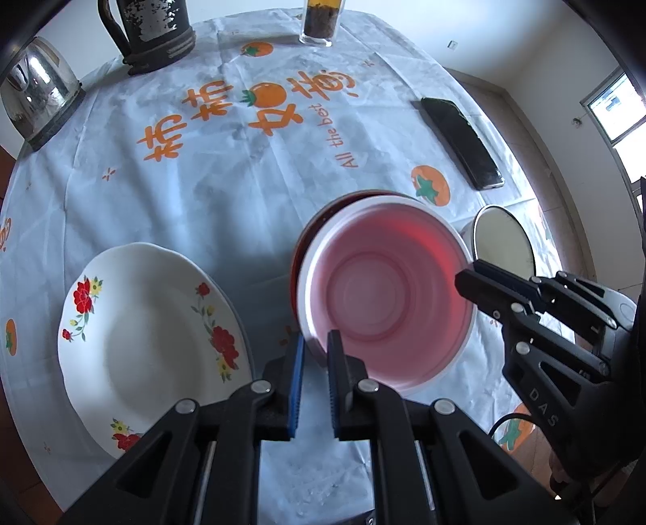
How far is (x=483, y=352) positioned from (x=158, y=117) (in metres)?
0.47

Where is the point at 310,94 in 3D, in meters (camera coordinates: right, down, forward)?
(-0.007, -0.228, 0.249)

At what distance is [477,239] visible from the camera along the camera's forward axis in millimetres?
234

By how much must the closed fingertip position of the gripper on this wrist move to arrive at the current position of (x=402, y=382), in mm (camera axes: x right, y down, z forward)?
(55, 33, 9)

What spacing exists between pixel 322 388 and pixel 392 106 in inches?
13.50

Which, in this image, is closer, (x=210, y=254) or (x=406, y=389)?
(x=406, y=389)

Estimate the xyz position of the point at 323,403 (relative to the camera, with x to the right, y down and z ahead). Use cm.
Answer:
(0.6, 10.5, 18.3)

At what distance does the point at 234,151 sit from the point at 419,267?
204 mm

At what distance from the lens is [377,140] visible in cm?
24.4

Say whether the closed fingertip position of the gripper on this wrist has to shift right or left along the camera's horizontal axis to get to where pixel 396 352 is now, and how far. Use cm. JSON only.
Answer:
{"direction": "right", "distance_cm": 5.7}

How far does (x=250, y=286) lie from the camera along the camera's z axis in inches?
7.65

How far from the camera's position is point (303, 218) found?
8.35 inches

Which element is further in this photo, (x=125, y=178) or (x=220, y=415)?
(x=125, y=178)

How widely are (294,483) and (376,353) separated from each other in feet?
0.48

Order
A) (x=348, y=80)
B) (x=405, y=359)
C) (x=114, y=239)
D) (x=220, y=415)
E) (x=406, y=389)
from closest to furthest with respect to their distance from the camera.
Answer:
(x=220, y=415) → (x=406, y=389) → (x=405, y=359) → (x=114, y=239) → (x=348, y=80)

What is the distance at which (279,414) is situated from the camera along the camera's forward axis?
70mm

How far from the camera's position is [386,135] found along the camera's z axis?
0.25 metres

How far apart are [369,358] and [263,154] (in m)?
0.21

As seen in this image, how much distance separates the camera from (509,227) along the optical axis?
0.20 m

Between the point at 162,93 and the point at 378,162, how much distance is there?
1.027ft

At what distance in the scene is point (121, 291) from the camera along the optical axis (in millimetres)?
152

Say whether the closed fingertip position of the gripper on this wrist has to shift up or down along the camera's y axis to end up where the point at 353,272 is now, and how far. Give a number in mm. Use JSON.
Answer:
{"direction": "up", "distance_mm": 37}

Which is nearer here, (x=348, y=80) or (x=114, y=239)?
(x=114, y=239)

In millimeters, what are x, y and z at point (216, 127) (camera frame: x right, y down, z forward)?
(-111, -165, 221)

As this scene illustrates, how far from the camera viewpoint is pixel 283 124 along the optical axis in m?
0.23

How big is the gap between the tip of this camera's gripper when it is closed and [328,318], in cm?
4.4

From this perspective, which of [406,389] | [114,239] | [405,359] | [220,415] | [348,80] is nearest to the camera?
[220,415]
